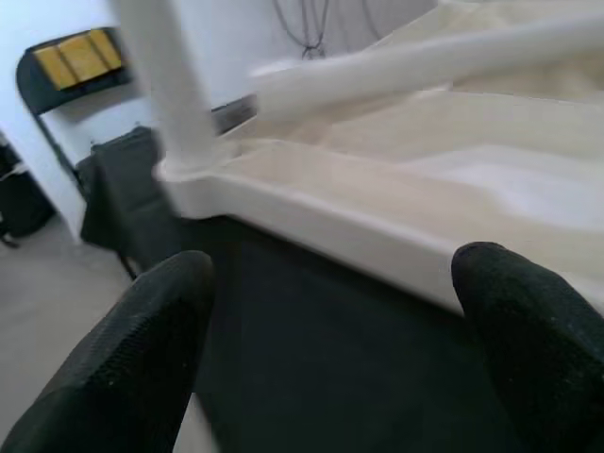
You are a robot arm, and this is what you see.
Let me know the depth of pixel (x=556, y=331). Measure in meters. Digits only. 0.062
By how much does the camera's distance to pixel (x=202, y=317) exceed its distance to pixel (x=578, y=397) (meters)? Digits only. 0.028
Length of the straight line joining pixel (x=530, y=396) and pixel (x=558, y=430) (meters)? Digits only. 0.007
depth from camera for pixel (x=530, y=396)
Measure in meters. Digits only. 0.070
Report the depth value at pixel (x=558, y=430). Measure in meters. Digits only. 0.064
